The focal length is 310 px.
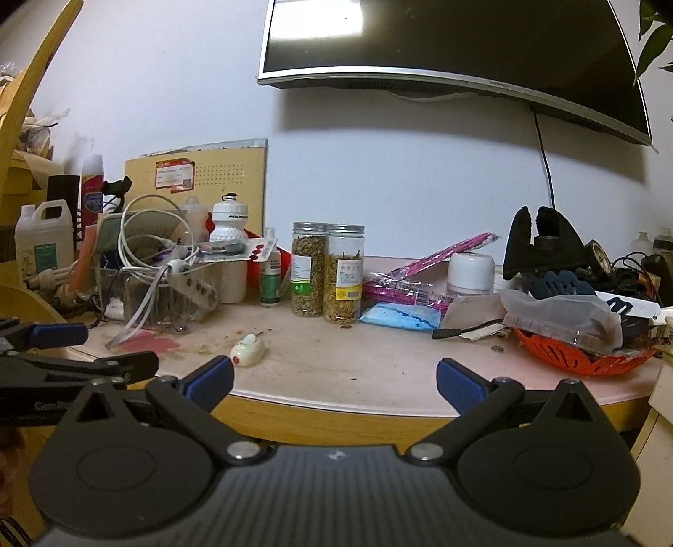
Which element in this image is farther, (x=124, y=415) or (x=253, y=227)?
(x=253, y=227)

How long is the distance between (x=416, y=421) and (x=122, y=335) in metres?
0.342

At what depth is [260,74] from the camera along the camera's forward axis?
0.514 meters

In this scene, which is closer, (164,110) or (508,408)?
(508,408)

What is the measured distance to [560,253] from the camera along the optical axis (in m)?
0.311

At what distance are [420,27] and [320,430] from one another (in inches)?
27.44

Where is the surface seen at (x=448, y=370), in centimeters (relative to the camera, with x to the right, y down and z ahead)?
(4.8, 3.6, 12.1)

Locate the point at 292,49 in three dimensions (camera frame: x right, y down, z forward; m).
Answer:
(-0.080, -0.471, 0.496)

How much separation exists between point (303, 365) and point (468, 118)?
0.595 metres

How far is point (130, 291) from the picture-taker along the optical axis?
0.377 metres

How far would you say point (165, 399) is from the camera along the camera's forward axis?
0.239 feet

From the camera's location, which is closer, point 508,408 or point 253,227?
point 508,408

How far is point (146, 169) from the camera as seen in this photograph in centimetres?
62.6

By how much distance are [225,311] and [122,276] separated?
0.604 feet

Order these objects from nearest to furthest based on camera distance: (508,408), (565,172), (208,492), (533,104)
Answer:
(208,492)
(508,408)
(533,104)
(565,172)

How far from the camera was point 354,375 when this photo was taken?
0.315 m

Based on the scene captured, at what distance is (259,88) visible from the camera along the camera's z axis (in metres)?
0.613

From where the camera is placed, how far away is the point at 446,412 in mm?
250

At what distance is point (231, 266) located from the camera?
531 millimetres

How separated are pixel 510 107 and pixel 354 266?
1.724 ft

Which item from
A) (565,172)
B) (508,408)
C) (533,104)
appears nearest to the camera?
(508,408)

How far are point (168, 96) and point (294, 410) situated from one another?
83.3cm

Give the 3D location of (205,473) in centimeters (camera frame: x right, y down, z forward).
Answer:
(-2.3, 3.5, 4.6)
